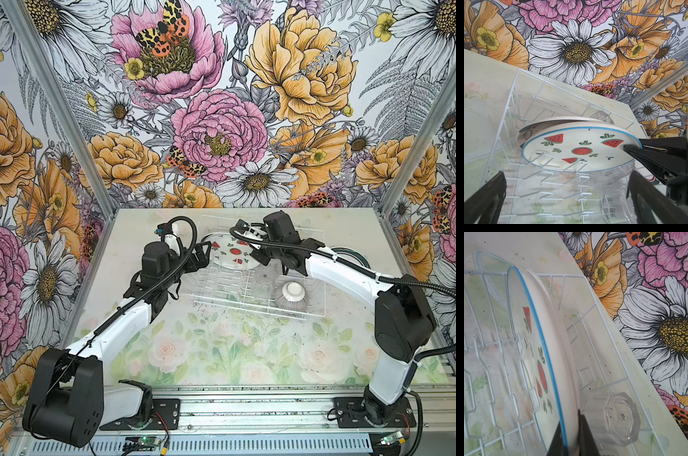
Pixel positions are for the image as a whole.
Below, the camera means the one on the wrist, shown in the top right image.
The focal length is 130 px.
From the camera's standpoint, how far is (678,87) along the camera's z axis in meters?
0.712

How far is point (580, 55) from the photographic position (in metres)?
0.473

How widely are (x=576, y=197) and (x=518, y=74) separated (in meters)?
0.375

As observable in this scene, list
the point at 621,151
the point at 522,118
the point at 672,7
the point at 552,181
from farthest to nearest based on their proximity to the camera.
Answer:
the point at 672,7 → the point at 522,118 → the point at 552,181 → the point at 621,151

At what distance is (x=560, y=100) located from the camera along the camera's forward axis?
459 millimetres

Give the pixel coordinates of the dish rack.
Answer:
[501,124]

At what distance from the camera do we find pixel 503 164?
25.0cm

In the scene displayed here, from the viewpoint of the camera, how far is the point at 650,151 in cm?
19.6

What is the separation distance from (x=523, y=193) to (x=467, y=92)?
0.246m

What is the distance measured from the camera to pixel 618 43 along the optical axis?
18.85 inches

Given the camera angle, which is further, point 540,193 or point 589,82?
point 589,82

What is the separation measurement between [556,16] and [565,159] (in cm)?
36.3

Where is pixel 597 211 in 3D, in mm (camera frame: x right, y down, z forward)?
(52, 229, 323)

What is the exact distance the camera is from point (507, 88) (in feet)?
1.145

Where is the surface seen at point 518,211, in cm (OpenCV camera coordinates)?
(-10.6, 16.9, 22.8)

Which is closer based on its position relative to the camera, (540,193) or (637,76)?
(540,193)

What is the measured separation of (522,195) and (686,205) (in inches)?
10.15

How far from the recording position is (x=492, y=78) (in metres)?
0.336
